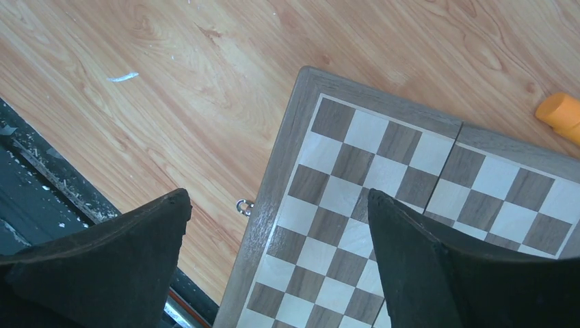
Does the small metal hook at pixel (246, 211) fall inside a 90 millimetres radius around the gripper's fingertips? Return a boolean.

False

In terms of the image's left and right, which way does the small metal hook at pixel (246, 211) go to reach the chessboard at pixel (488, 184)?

Right.

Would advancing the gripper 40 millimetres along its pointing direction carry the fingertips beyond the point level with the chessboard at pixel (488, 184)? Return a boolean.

False

